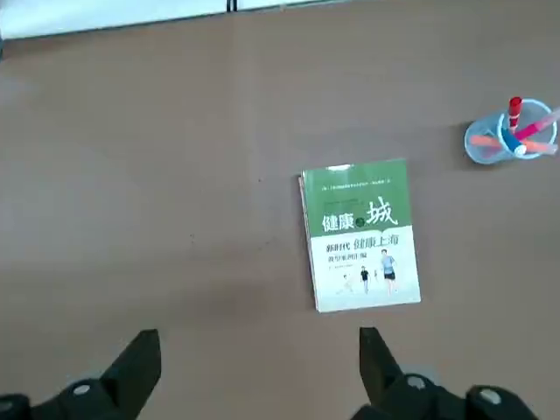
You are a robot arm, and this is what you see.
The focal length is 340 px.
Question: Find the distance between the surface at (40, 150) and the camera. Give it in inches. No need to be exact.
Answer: 24

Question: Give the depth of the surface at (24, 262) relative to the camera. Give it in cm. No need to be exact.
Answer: 61

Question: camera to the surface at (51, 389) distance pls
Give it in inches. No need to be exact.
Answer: 24

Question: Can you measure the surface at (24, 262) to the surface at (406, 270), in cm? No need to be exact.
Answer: 67

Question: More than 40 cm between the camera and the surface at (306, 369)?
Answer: Yes

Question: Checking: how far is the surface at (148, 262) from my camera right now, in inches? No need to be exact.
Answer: 24

